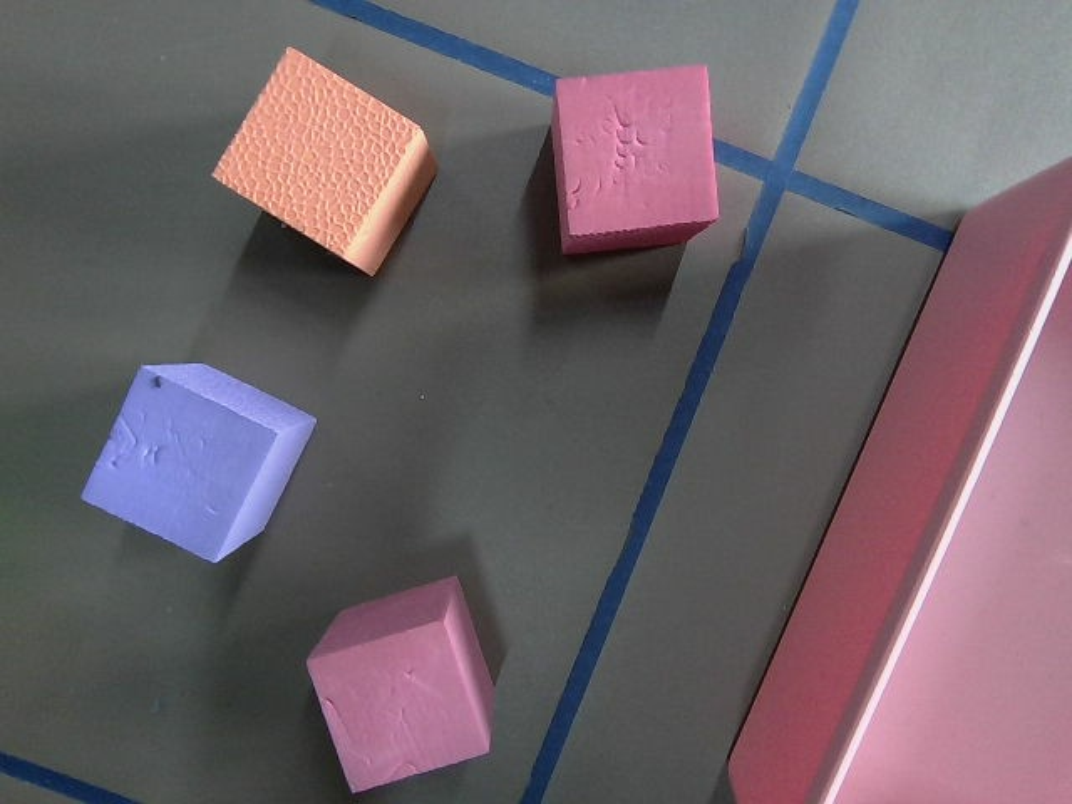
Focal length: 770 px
Side to side, the width of the orange cube is about 7.7 centimeters.
In this image, the depth of the orange cube is roughly 30.2 centimeters.
